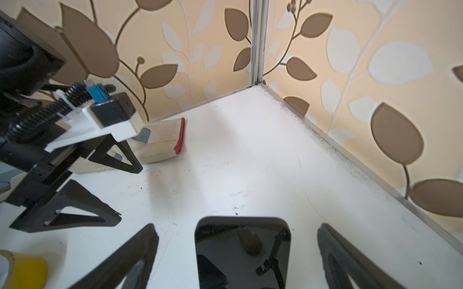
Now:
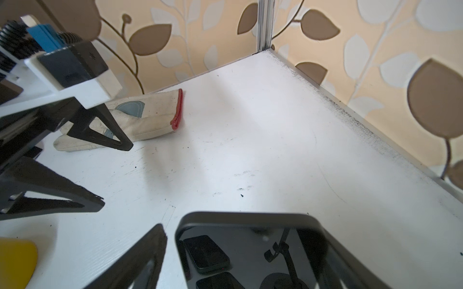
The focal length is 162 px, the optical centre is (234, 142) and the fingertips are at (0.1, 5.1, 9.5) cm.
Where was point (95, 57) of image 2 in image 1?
[128, 104]
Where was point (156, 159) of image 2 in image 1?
[160, 181]
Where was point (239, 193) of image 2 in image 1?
[234, 211]
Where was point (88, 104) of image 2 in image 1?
[120, 138]
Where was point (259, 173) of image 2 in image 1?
[251, 193]
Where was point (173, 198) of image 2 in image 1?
[175, 216]
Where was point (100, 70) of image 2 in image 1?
[131, 113]
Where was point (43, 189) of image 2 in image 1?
[80, 205]
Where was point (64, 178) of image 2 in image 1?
[94, 197]
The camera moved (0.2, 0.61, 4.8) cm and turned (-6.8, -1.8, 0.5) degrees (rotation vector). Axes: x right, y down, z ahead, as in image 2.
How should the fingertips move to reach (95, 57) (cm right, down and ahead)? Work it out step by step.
In image 1: (128, 104)
Lens distortion: small
Corrected for the turn = (128, 104) rotated by (6.8, 1.8, -0.5) degrees = (131, 85)
Shift in x = 131 − 95 = 36 px
Pixels from centre = 131 − 234 = -103 px
Depth = (focal length × move right − pixels from centre × move ahead) ÷ shift = (162 × 0.2 − (-103) × 4.8) ÷ 36 = (32.4 − (-494.4)) ÷ 36 = 526.8 ÷ 36 = 14.6 cm
Right of the camera ≈ -12.6 cm
Down from the camera ≈ -7.2 cm
Offset = (right, down, depth) − fingertips = (-12.6, -7.2, 14.6) − (0.1, 5.1, 9.5) = (-12.7, -12.3, 5.1) cm
Between the fingers? no
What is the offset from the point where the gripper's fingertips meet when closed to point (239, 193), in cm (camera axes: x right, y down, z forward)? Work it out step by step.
In image 1: (234, 211)
Lens distortion: small
Corrected for the turn = (234, 211) rotated by (6.8, 1.8, -0.5) degrees = (239, 189)
Shift in y = 189 − 193 = -4 px, too small to triangulate
Depth ≈ 26.0 cm
Right of the camera ≈ 0.8 cm
Down from the camera ≈ 7.6 cm
Offset = (right, down, depth) − fingertips = (0.8, 7.6, 26.0) − (0.1, 5.1, 9.5) = (0.7, 2.5, 16.5) cm
Between the fingers? no
